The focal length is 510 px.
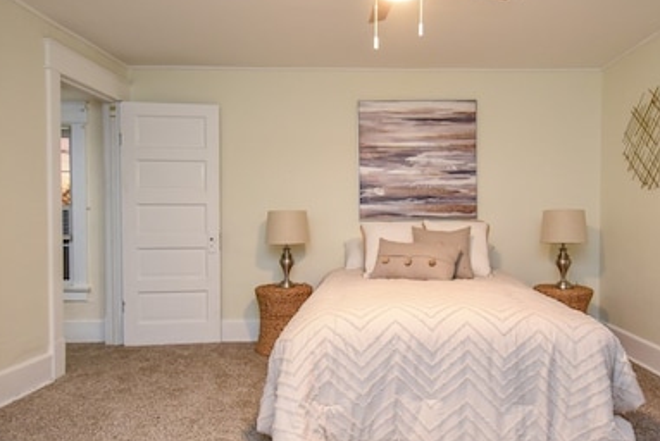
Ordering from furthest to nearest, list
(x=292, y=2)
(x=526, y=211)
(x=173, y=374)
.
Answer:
1. (x=526, y=211)
2. (x=173, y=374)
3. (x=292, y=2)

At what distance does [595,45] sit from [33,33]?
376 centimetres

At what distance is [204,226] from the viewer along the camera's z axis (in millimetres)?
4344

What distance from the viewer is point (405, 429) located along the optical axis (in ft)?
7.33

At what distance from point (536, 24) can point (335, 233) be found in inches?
88.4

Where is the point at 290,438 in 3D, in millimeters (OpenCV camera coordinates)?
(-148, 873, 2112)

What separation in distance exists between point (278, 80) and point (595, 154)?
280 centimetres

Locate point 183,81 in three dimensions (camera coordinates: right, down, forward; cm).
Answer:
(-121, -118, 446)

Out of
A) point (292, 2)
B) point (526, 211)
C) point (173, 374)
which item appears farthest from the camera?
point (526, 211)

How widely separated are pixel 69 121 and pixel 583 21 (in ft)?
13.4

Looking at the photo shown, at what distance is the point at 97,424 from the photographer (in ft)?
9.15

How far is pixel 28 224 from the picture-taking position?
330 cm

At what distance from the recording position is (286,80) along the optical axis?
4.38m

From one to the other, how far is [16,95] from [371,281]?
2.36 m

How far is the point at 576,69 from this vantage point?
4.16 meters

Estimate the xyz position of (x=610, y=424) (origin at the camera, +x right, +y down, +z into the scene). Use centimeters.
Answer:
(118, 86, 205)

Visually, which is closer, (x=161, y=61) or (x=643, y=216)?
(x=643, y=216)

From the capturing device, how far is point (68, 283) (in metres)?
4.58

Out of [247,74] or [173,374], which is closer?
[173,374]

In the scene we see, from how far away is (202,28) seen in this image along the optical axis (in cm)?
347

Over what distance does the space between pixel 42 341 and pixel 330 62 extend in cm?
282

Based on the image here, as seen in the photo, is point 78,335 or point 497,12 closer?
point 497,12

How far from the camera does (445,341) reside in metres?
2.22
